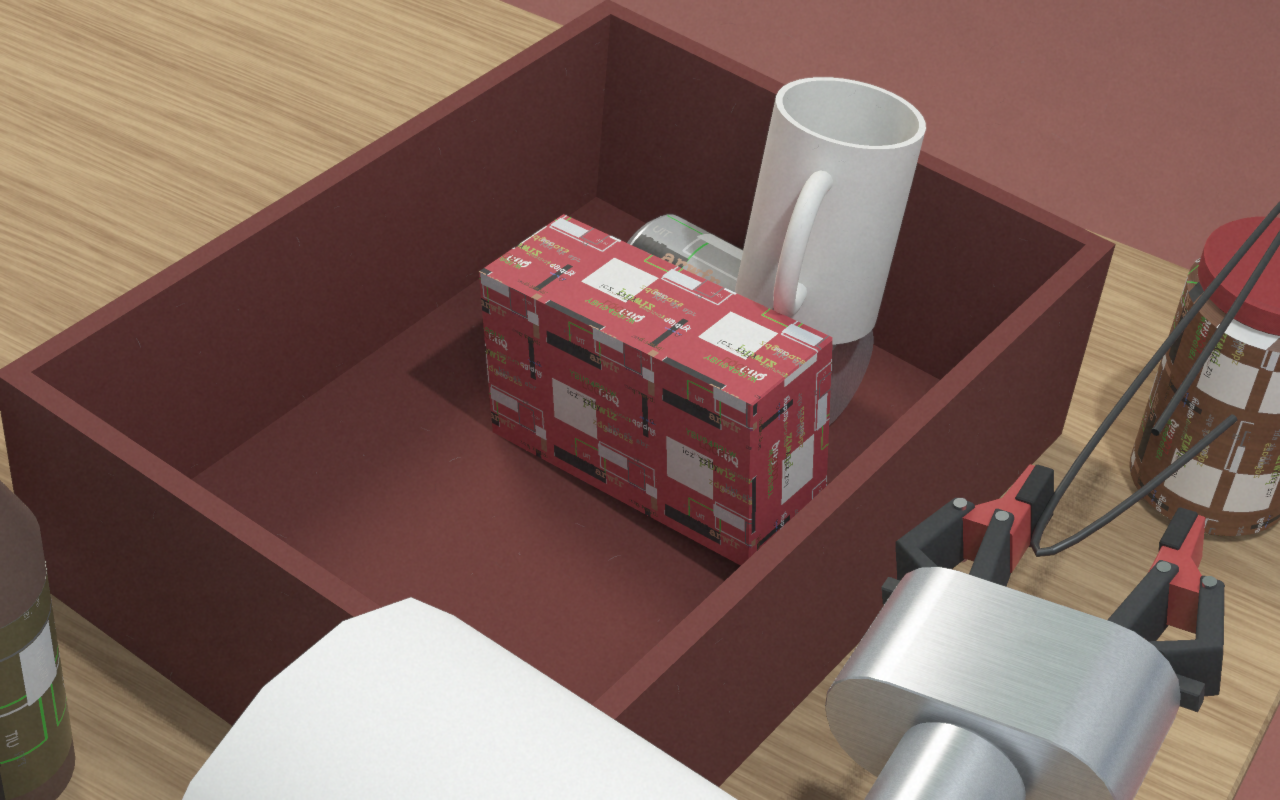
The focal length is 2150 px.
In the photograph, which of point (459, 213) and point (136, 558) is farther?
point (459, 213)

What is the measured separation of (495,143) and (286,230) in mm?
148

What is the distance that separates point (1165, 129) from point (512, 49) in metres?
1.315

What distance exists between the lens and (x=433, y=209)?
3.462 feet

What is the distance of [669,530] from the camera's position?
99.5 cm

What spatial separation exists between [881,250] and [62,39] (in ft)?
1.824

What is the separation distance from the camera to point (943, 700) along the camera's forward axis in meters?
0.637

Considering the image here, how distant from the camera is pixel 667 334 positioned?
0.936 meters

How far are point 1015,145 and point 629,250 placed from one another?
57.65 inches

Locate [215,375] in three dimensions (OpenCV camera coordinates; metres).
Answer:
(-0.192, -0.011, 0.973)

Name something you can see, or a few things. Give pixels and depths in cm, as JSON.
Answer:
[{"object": "box", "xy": [657, 385], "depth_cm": 93.2}]

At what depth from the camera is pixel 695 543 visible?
990 mm

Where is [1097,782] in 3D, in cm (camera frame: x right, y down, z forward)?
(13.3, 11.1, 62.2)

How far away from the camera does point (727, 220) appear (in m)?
1.128

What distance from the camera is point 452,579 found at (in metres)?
0.962

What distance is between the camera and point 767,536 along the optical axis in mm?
957

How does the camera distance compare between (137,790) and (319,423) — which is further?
(319,423)
